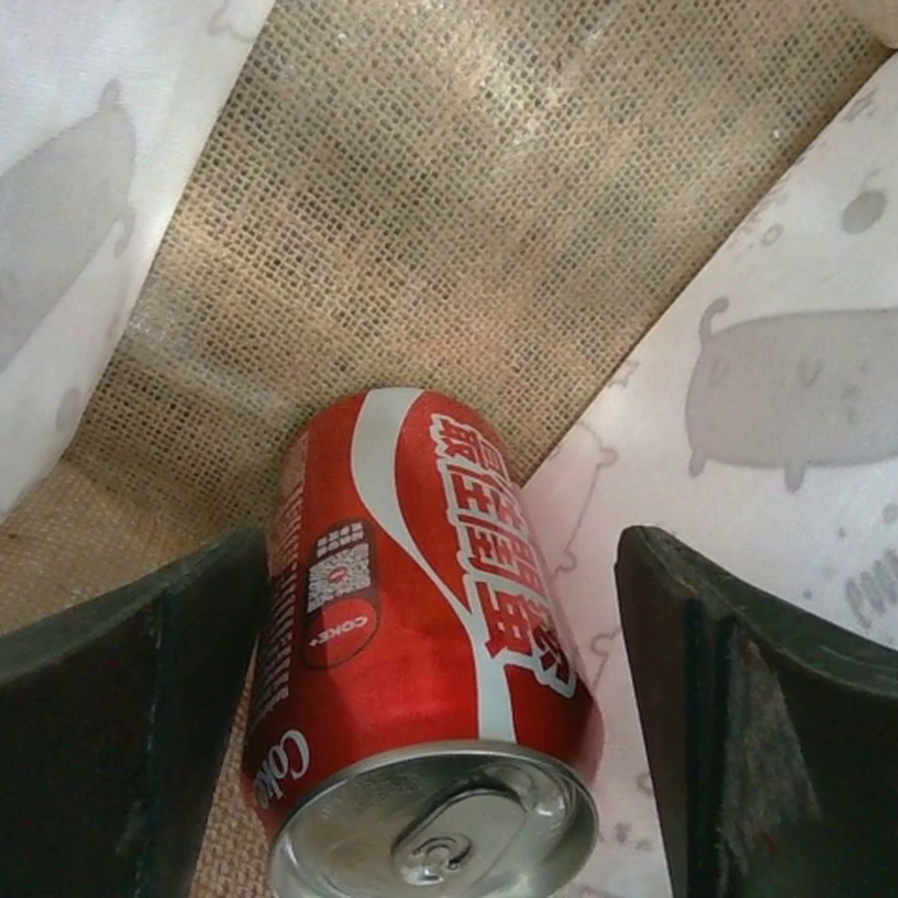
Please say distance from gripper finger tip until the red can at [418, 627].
0.036 m
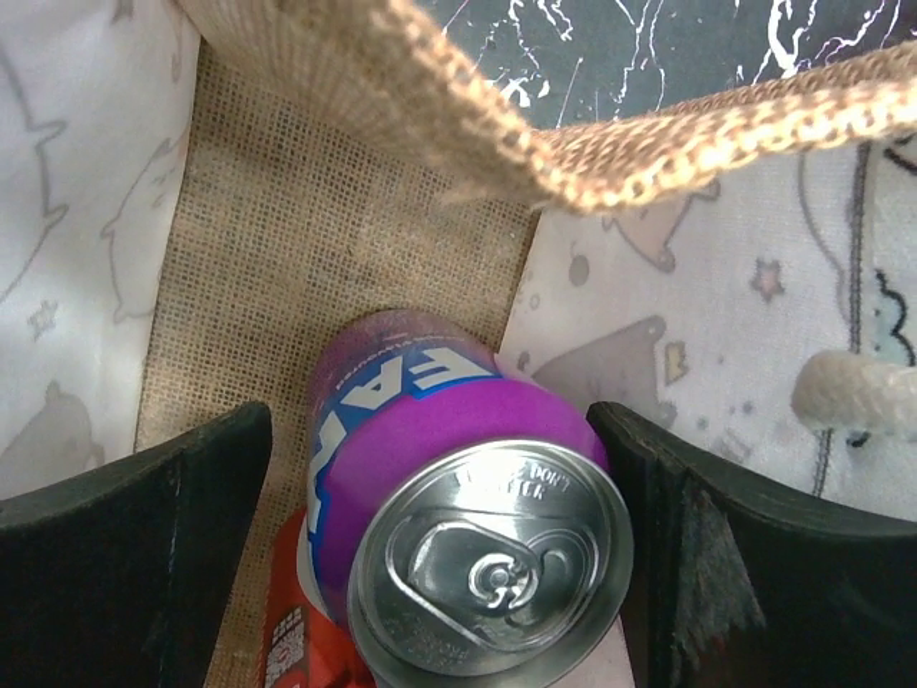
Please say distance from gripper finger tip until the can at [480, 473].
0.055 m
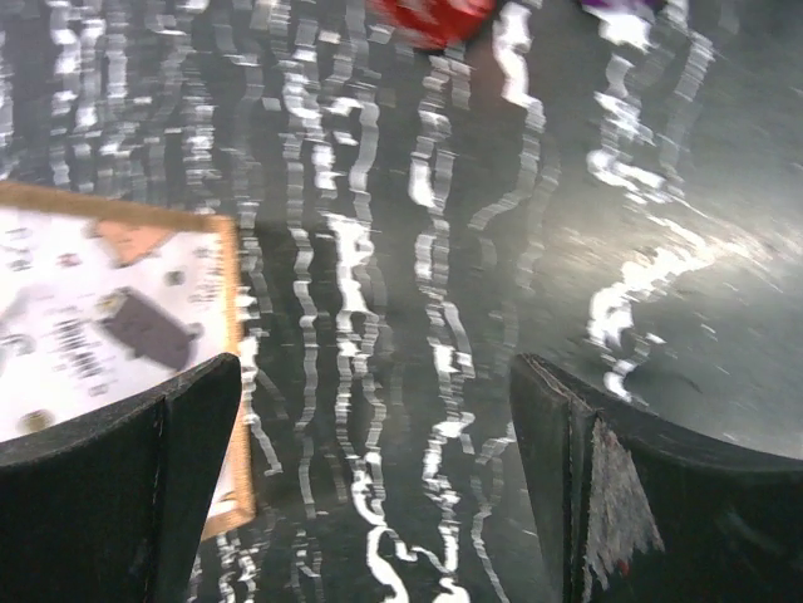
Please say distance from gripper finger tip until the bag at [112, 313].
0.202 m
